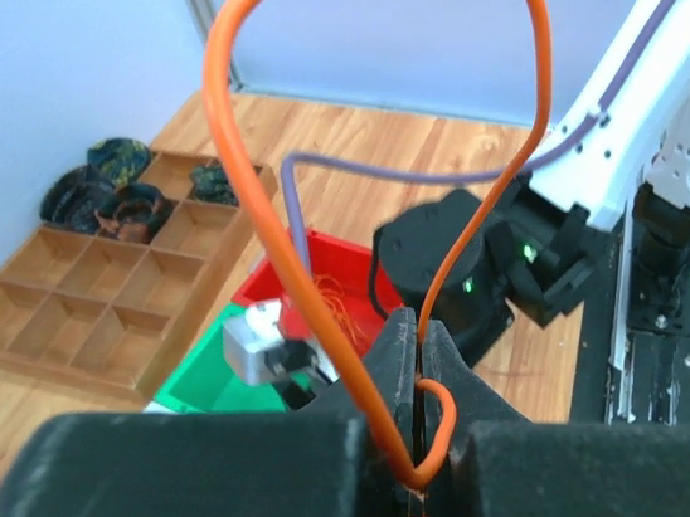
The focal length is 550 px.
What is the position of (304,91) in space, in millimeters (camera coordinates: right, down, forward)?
(-72, -311, 1028)

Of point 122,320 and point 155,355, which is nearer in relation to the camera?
point 155,355

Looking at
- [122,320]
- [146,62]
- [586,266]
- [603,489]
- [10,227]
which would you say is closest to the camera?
[603,489]

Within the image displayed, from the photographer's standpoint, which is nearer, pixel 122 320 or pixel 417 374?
pixel 417 374

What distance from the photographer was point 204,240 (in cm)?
76.8

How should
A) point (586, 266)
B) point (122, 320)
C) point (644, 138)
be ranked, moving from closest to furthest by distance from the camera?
point (644, 138) → point (586, 266) → point (122, 320)

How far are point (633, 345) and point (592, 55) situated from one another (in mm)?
452

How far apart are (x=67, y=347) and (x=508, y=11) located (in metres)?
0.735

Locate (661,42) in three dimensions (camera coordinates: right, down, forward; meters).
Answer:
(0.184, -0.127, 0.292)

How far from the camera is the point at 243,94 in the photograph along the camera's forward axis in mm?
979

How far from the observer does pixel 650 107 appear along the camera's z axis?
29.5 centimetres

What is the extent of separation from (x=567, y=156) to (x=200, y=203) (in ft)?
1.759

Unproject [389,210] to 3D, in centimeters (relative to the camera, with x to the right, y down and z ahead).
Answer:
(6.4, -6.6, 75.0)

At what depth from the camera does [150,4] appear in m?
0.880

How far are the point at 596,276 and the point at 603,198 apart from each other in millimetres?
53

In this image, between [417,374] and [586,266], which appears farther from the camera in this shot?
[586,266]

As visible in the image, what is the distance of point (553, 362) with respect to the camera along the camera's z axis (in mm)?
565

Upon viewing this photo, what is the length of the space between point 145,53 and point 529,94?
0.611m

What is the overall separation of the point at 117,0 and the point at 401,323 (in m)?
0.860

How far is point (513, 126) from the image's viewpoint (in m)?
0.819

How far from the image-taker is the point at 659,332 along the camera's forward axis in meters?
0.555

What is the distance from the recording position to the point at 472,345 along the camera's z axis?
13.15 inches

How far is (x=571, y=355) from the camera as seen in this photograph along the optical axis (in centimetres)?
56.7
